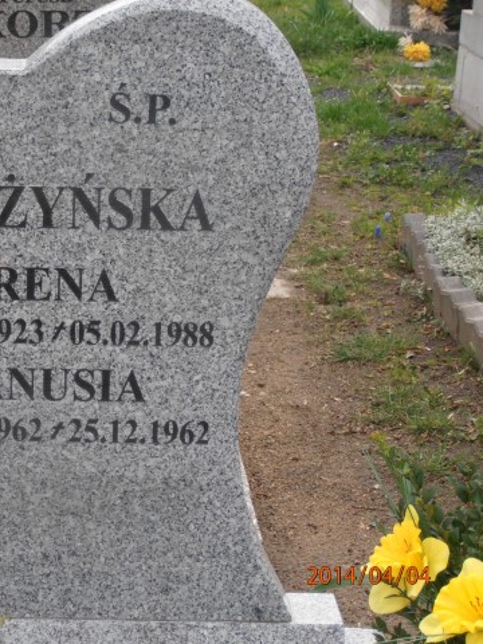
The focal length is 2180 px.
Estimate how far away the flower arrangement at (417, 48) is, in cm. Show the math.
Endpoints: (399, 49), (431, 49)
Real span ≈ 12.5 cm
Apparent span = 431 − 399 = 32 px
Depth = focal length × real span / apparent span = 2180 × 12.5 / 32 = 851.6 cm
